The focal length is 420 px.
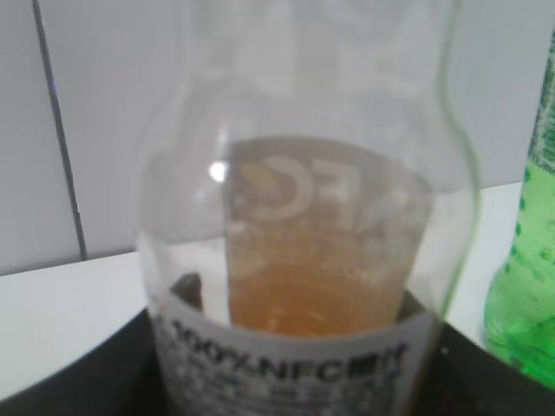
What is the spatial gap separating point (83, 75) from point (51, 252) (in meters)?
0.11

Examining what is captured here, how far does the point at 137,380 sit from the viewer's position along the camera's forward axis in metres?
0.07

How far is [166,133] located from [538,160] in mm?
202

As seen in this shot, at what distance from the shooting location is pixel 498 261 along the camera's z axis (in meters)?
0.27

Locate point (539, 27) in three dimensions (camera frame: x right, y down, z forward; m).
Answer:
(0.192, -0.125, 0.317)

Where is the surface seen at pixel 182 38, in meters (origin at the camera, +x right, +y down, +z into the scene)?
(-0.055, -0.089, 0.242)

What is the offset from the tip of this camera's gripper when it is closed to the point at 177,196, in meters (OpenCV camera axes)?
(-0.069, -0.032, 0.156)

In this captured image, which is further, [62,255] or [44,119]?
[62,255]

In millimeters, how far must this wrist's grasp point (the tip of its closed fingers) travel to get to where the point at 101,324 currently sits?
122

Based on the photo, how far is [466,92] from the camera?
0.33 meters

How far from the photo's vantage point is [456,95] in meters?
0.33

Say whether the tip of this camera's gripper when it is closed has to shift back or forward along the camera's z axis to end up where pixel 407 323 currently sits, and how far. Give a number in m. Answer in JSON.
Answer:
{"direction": "back", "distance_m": 0.026}

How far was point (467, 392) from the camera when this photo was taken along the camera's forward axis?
0.222ft

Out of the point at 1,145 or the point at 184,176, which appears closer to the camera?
the point at 1,145

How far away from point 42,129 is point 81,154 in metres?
0.02

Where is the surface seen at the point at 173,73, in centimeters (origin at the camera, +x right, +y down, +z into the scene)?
(-6.1, -6.9, 24.2)

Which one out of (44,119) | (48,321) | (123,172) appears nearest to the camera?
(48,321)

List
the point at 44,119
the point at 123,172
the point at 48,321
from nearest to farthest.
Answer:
the point at 48,321 < the point at 44,119 < the point at 123,172

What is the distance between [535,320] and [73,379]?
0.18 metres

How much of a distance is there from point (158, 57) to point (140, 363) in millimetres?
193

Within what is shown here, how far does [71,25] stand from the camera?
0.693ft

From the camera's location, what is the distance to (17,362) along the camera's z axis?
0.18 m

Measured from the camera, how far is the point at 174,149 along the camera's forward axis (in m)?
0.28

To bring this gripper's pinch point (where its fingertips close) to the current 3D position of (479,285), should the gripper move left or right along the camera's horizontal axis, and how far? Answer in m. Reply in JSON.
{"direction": "right", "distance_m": 0.112}

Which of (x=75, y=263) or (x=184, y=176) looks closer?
(x=75, y=263)

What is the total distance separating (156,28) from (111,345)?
18.8 cm

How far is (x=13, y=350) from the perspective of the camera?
0.18 meters
